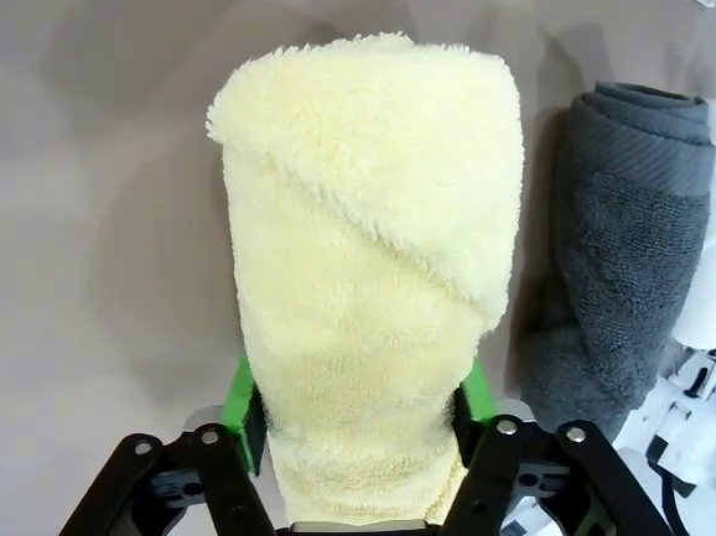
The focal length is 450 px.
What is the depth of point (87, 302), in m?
0.129
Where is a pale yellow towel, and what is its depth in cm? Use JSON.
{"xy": [364, 253], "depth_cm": 9.2}
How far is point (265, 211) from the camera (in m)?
0.092
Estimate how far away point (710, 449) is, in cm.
40.9
